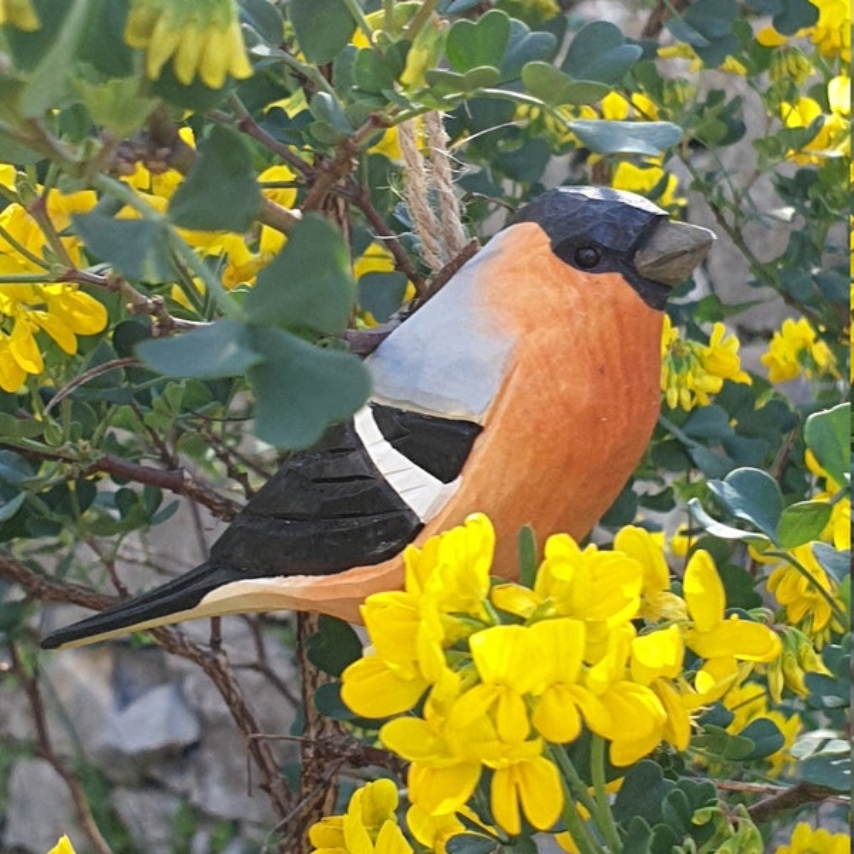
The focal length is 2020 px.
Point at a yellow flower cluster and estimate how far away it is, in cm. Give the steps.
Location: (538, 665)
Opposite edges: (346, 703), (765, 626)
Apparent size = sqrt((765 - 346)**2 + (703 - 626)**2) = 426 px
Actual size ~ 6.1 cm
Distance = focal length * actual size / apparent size = 2020 * 6.1 / 426 = 28.9 cm
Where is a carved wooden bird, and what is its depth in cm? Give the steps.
Location: (464, 420)
Opposite edges: (43, 642), (709, 232)
Apparent size = sqrt((709 - 43)**2 + (642 - 232)**2) = 782 px
Actual size ~ 13.5 cm
Distance = focal length * actual size / apparent size = 2020 * 13.5 / 782 = 34.9 cm
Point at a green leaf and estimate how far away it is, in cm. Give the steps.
Location: (202, 352)
Opposite edges: (138, 356), (254, 349)
Apparent size = sqrt((254 - 138)**2 + (356 - 349)**2) = 116 px
Actual size ~ 1.5 cm
Distance = focal length * actual size / apparent size = 2020 * 1.5 / 116 = 26.1 cm
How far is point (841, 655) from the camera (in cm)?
37.1
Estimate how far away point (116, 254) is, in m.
0.277
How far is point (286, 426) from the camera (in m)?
0.266
